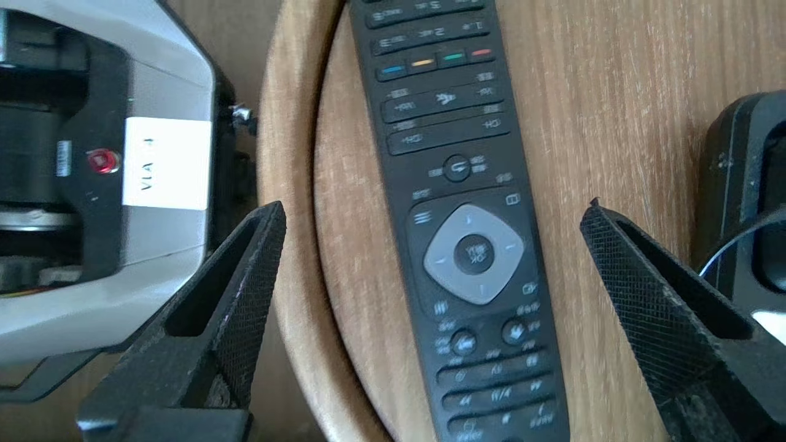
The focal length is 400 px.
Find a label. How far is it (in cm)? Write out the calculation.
Position in the image: (167, 143)
Edges: (164, 207), (169, 119)
Apparent size = √((169 - 164)² + (207 - 119)²) = 88 px
Physical size ≈ 10.4 cm
Distance from the camera = focal length · physical size / apparent size = 400 · 10.4 / 88 = 47.3 cm
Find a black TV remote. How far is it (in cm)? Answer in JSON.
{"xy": [430, 42], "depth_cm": 15.2}
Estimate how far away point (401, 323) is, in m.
0.168
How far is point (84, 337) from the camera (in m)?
0.478
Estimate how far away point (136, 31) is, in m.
0.455
